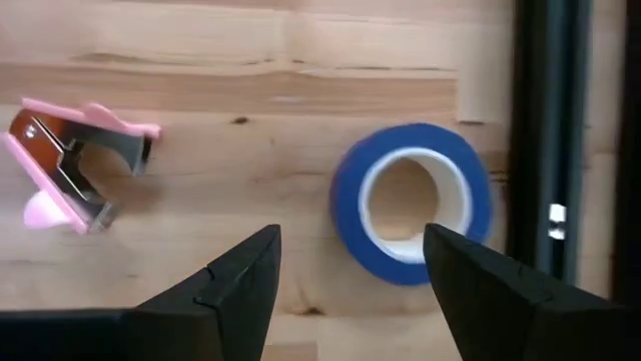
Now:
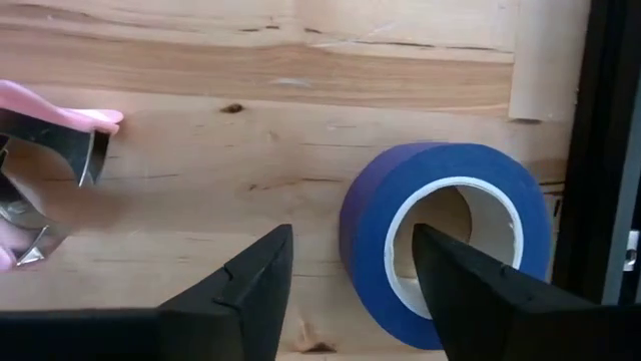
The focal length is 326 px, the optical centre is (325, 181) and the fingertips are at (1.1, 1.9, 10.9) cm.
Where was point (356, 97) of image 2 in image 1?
[334, 110]
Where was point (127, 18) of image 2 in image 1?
[166, 59]
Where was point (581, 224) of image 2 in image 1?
[519, 203]
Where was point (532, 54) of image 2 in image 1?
[472, 71]
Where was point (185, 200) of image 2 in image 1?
[206, 191]
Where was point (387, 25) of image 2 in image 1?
[355, 55]
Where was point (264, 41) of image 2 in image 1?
[263, 71]
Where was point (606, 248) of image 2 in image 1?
[535, 218]
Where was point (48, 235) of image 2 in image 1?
[109, 214]
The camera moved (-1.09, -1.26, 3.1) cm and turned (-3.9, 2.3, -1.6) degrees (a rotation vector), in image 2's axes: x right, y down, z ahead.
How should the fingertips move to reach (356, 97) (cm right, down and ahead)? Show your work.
Same point in image 1: (334, 110)
Lens distortion: small
Without the rotation = (334, 110) rotated by (3.9, -2.3, 1.6) degrees = (323, 87)
Disparity in x = 323 - 356 = -33 px
Pixels from centre = 323 - 325 = -2 px
Depth = (focal length * move right - pixels from centre * move ahead) / disparity = (326 * (-1.09) - (-2) * 3.1) / (-33) = (-355.34 - (-6.2)) / (-33) = -349.14 / (-33) = 10.6 cm
Right of the camera = (x - centre x) * depth / focal length = (356 - 325) * 10.6 / 326 = 1.0 cm
Down from the camera = (y - centre y) * depth / focal length = (97 - 181) * 10.6 / 326 = -2.7 cm
Offset = (right, down, depth) - fingertips = (1.0, -2.7, 10.6) - (1.1, 1.9, 10.9) = (-0.1, -4.6, -0.3) cm
Between the fingers? no
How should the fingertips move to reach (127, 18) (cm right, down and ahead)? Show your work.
Same point in image 1: (166, 59)
Lens distortion: small
Without the rotation = (166, 59) rotated by (3.9, -2.3, 1.6) degrees = (148, 25)
Disparity in x = 148 - 127 = 21 px
Pixels from centre = 148 - 325 = -177 px
Depth = (focal length * move right - pixels from centre * move ahead) / disparity = (326 * (-1.09) - (-177) * 3.1) / 21 = (-355.34 - (-548.7)) / 21 = 193.36 / 21 = 9.2 cm
Right of the camera = (x - centre x) * depth / focal length = (127 - 325) * 9.2 / 326 = -5.6 cm
Down from the camera = (y - centre y) * depth / focal length = (18 - 181) * 9.2 / 326 = -4.6 cm
Offset = (right, down, depth) - fingertips = (-5.6, -4.6, 9.2) - (1.1, 1.9, 10.9) = (-6.7, -6.5, -1.7) cm
Between the fingers? no
